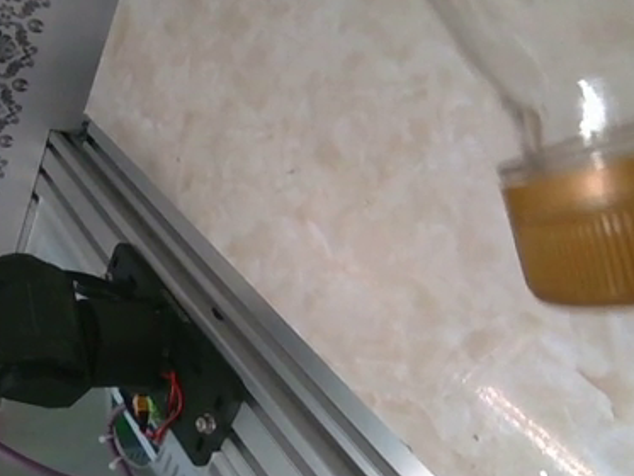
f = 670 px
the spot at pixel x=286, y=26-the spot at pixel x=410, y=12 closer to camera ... spot at pixel x=410, y=12
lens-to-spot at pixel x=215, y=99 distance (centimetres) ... 48.1
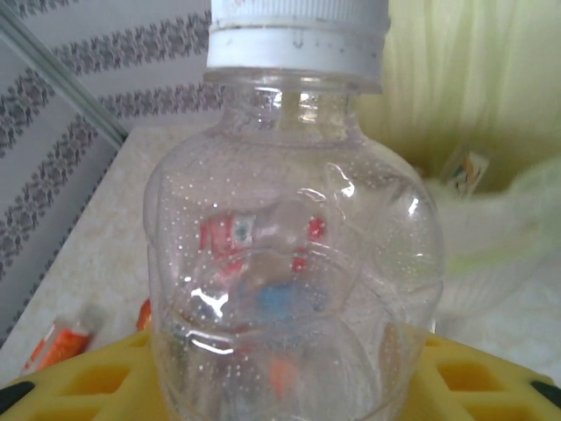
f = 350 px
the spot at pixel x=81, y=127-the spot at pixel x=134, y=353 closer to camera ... spot at pixel x=134, y=353
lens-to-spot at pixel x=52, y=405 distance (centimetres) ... 5.8
